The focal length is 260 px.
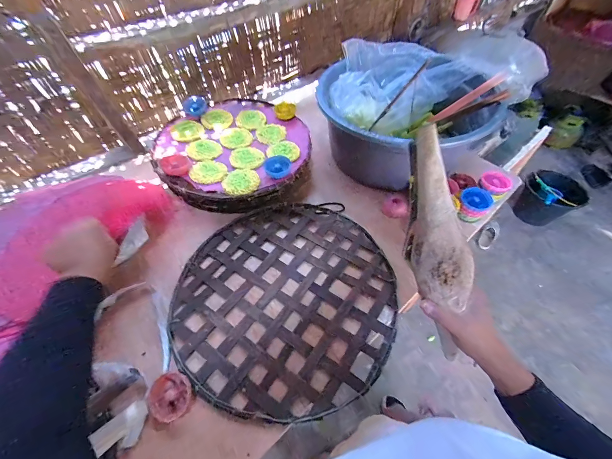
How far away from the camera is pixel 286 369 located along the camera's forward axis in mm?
419

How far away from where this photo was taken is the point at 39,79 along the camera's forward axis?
2.166 feet

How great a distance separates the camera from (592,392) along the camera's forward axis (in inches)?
45.90

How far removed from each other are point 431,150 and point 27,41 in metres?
0.92

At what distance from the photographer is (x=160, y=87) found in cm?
83.4

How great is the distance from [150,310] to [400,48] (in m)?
0.86

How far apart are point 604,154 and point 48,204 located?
9.942ft

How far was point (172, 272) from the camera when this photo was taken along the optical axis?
0.51 meters

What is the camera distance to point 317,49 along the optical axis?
3.528ft

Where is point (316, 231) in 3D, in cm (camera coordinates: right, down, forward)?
(2.3, 0.5, 57.2)

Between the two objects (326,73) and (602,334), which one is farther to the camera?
(602,334)

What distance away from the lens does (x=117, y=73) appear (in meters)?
0.75

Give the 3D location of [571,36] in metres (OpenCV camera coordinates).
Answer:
(1.798, -1.306, 1.797)

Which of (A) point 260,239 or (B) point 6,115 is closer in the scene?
(A) point 260,239

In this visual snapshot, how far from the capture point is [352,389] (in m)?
0.40

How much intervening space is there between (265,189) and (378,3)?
1.14 m

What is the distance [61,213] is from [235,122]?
0.44 meters

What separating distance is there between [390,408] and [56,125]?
1546 millimetres

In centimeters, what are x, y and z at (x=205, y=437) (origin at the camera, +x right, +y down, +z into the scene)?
(-14.0, 28.9, 36.8)

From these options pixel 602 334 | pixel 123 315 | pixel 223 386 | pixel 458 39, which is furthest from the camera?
pixel 602 334

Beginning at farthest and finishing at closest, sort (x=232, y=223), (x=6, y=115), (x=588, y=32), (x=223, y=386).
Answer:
(x=588, y=32), (x=6, y=115), (x=232, y=223), (x=223, y=386)

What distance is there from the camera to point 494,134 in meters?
1.09

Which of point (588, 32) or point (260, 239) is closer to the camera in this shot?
point (260, 239)
